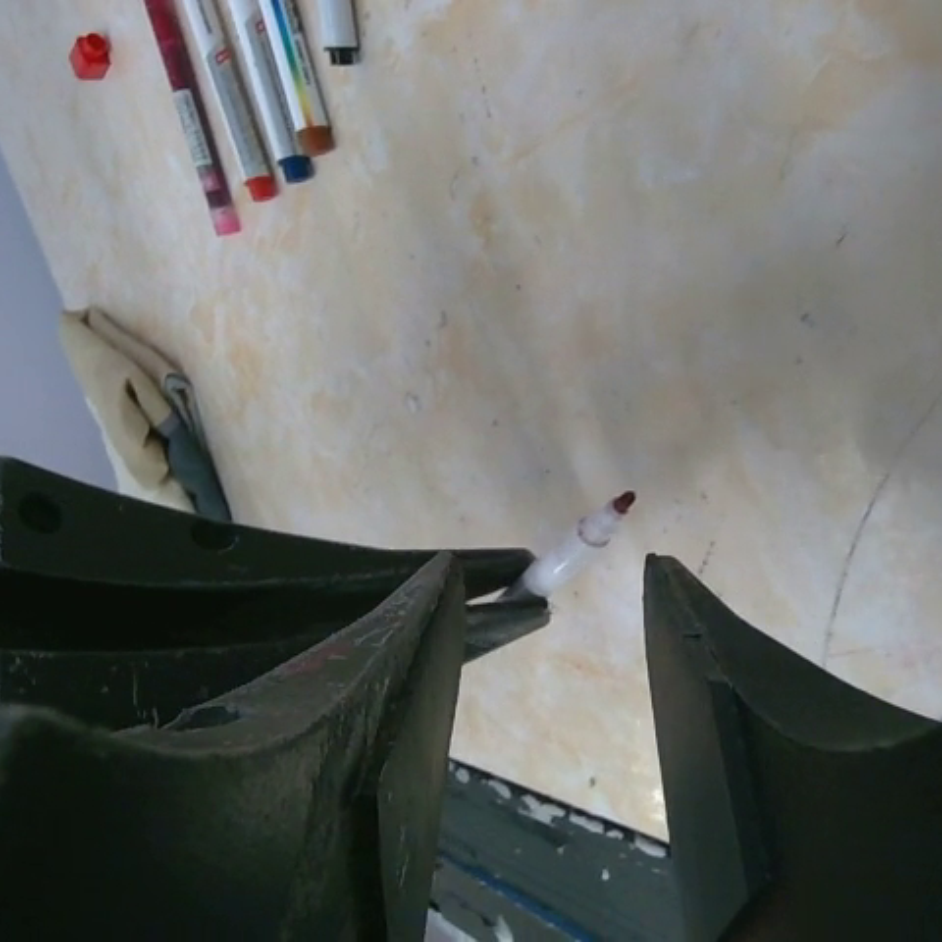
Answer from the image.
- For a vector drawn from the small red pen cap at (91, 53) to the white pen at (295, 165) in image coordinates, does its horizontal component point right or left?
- right
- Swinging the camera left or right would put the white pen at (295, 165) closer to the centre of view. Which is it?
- left
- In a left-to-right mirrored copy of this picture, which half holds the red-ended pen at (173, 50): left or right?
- right
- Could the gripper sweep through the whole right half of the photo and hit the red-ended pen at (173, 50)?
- no
